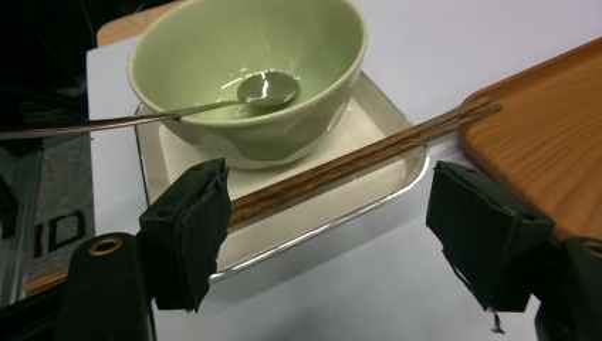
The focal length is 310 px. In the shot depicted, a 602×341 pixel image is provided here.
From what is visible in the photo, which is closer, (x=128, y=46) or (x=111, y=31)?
(x=128, y=46)

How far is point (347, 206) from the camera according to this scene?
6.63 inches

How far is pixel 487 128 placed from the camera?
187 mm

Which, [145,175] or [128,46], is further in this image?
[128,46]

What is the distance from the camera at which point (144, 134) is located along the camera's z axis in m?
0.198

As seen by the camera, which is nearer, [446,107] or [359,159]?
[359,159]

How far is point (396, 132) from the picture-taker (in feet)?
0.603

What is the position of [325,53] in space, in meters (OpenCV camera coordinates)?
(0.016, -0.075, 0.195)

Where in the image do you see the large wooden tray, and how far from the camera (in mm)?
[545,142], 177 mm

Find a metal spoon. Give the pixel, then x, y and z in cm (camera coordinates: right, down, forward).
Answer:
(266, 88), at (-2.3, -5.4, 20.4)

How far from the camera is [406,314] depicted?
13.7cm

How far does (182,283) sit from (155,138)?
163 mm

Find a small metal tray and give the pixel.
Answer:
(341, 209)

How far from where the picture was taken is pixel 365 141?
19.2cm

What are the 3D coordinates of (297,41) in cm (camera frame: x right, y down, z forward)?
(-0.2, -8.6, 20.6)

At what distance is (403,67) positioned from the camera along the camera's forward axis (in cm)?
23.4

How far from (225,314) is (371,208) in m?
0.086

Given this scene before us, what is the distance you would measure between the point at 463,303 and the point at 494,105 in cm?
12.5

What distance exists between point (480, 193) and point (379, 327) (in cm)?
8.6

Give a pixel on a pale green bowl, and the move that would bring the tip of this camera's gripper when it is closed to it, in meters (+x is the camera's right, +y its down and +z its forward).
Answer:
(222, 58), offset (-0.062, -0.082, 0.092)

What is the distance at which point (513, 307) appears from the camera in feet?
0.235
